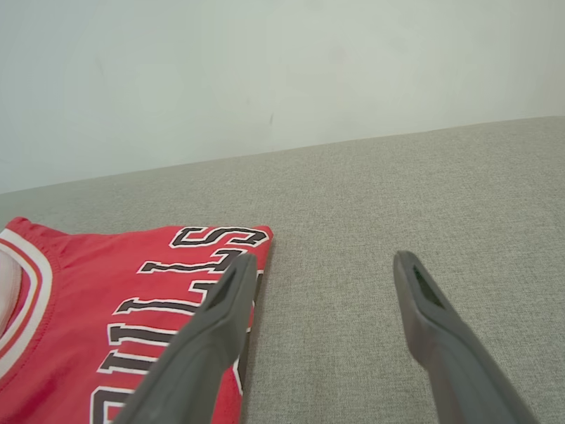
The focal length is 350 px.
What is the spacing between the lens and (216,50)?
0.591m

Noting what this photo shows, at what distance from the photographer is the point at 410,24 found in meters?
0.516

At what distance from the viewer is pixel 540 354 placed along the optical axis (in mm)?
156

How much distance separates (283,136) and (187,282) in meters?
0.460

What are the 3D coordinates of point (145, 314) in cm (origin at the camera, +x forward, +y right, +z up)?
(20.5, -7.8, -5.9)

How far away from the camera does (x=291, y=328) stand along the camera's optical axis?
0.693ft

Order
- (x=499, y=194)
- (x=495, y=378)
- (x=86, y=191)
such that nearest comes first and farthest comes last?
(x=495, y=378) → (x=499, y=194) → (x=86, y=191)

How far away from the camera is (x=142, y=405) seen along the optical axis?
61 millimetres

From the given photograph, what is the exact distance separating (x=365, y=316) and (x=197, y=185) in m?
0.273

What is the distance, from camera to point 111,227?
0.367 m

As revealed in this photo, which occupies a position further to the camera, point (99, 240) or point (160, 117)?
point (160, 117)

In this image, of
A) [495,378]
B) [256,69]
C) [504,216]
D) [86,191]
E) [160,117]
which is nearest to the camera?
[495,378]

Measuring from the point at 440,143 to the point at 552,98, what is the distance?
306mm

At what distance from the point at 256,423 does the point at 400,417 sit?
0.076 metres

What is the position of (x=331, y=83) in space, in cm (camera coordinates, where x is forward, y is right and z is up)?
(58.0, 8.2, 21.0)

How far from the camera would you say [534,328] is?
0.168 meters

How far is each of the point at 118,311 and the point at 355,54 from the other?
504mm

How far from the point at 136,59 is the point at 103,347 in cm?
54.8

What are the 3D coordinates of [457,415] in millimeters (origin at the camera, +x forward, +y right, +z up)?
(58, 34, -39)

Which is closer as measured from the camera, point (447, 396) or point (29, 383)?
point (447, 396)

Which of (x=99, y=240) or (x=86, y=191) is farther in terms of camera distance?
(x=86, y=191)

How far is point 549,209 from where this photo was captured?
0.242m

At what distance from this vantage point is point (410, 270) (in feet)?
0.305
